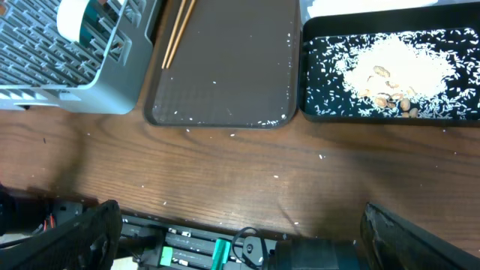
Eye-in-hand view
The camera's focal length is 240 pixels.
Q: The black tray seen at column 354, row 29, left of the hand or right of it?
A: right
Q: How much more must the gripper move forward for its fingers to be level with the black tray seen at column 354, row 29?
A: around 38.1 centimetres
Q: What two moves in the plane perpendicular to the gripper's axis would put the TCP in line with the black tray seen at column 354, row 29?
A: 19.7 centimetres right, 6.2 centimetres up
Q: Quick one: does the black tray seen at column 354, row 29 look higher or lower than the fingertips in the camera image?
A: higher
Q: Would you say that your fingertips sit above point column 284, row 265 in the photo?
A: yes
